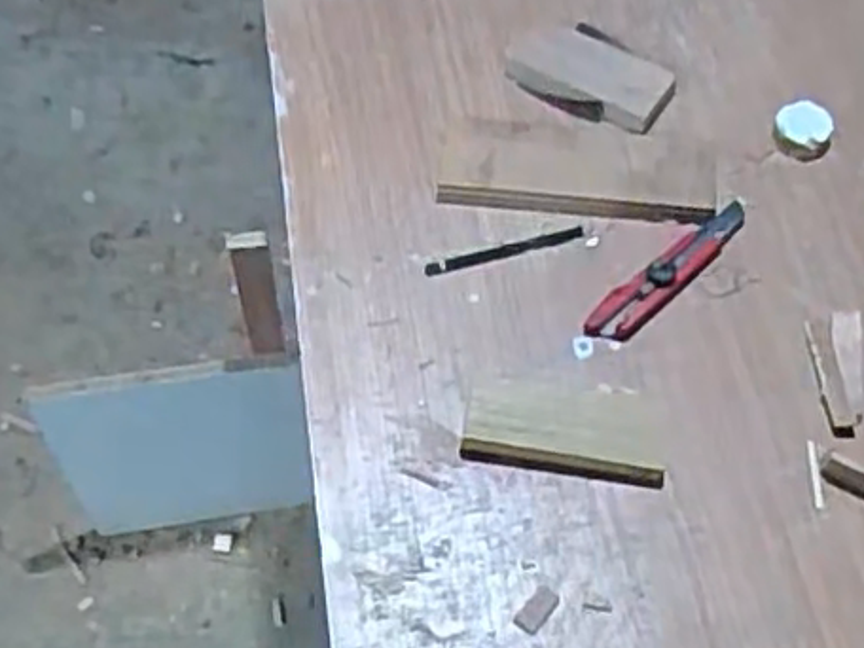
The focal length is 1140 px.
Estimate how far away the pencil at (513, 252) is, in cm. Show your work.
Edge pixels: (423, 271), (585, 231)
Physical size across the line of sight ≈ 12.8 cm
Size in pixels = √((585 − 423)² + (271 − 231)²) = 167 px
Distance from the camera = focal length × physical size / size in pixels = 1140 × 12.8 / 167 = 87.4 cm
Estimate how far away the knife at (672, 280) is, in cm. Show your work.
Edge pixels: (589, 338), (741, 202)
Physical size across the line of sight ≈ 15.5 cm
Size in pixels = √((741 − 589)² + (338 − 202)²) = 204 px
Distance from the camera = focal length × physical size / size in pixels = 1140 × 15.5 / 204 = 86.6 cm
